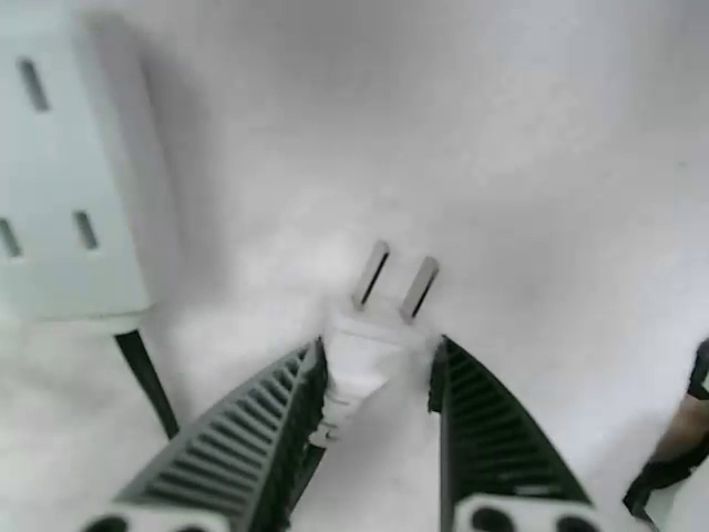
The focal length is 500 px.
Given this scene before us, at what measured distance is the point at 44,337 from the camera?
115 millimetres

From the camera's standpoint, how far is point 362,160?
11.0cm

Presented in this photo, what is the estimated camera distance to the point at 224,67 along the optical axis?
0.321 feet

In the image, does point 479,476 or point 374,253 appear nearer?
point 479,476

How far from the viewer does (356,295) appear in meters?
0.123

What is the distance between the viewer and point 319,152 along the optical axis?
4.23 inches

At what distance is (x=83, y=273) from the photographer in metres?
0.090

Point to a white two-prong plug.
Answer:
(357, 371)

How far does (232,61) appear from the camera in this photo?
9.7 cm

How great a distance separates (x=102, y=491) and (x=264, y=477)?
79mm

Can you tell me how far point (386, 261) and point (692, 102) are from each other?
0.262 feet

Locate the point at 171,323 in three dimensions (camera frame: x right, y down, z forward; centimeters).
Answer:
(-4.4, 1.3, 11.9)

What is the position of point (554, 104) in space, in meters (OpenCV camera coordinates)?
(0.044, -0.036, 0.111)

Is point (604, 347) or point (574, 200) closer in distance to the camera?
point (574, 200)

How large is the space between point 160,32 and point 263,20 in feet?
0.063

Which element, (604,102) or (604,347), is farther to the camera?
(604,347)

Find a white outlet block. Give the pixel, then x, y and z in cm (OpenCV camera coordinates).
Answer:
(67, 188), at (-4.8, -1.3, 8.3)

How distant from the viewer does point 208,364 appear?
0.411ft
